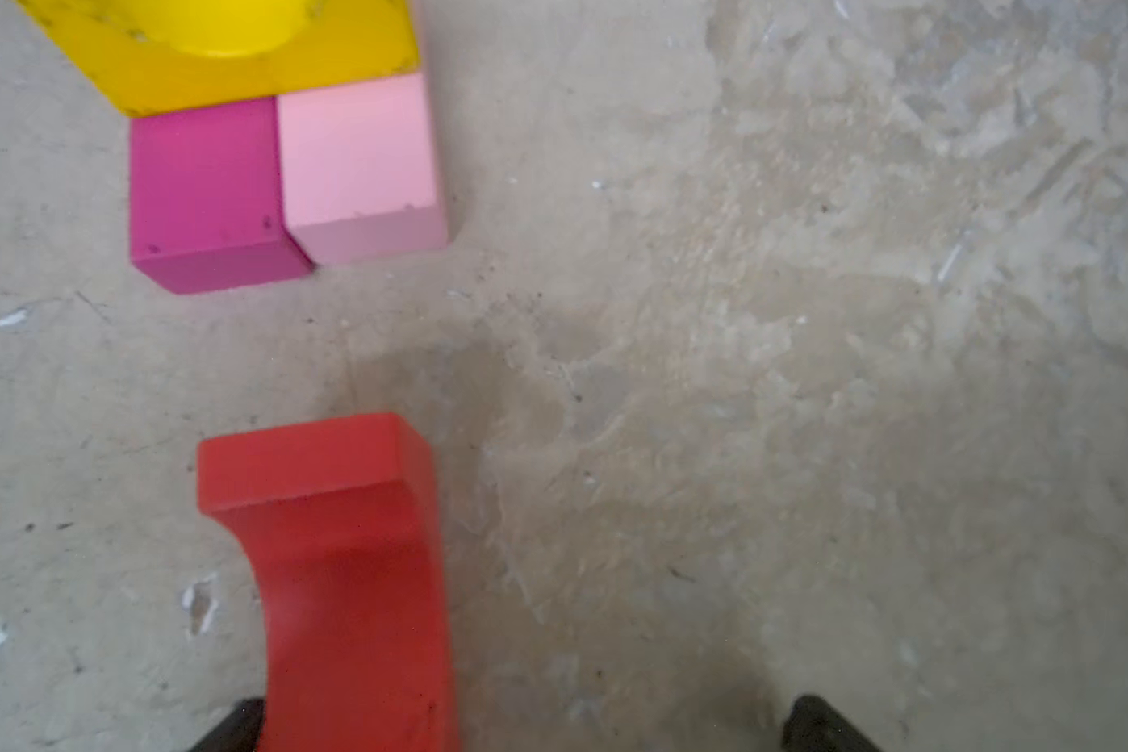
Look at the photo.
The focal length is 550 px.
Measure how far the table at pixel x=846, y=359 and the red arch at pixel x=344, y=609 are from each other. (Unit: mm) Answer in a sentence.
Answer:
The vector from the table at pixel x=846, y=359 to the red arch at pixel x=344, y=609 has a length of 106 mm.
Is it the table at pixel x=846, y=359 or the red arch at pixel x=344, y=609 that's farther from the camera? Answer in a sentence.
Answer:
Between the table at pixel x=846, y=359 and the red arch at pixel x=344, y=609, the more distant from the lens is the table.
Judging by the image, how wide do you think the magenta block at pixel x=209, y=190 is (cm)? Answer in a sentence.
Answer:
The real width of the magenta block at pixel x=209, y=190 is roughly 2.9 cm.
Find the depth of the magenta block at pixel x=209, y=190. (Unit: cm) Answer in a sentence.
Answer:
The camera is separated from the magenta block at pixel x=209, y=190 by 10.2 cm.
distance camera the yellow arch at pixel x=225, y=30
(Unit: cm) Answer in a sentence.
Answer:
The camera sees the yellow arch at pixel x=225, y=30 at a depth of 9.4 cm.
